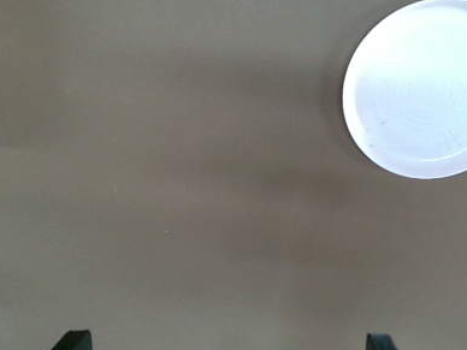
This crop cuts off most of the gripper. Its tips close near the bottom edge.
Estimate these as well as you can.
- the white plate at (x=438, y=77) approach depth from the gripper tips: 32.9 centimetres.
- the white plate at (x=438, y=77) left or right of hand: Right.
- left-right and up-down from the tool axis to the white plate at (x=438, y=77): Right 19.4 centimetres, up 12.3 centimetres.
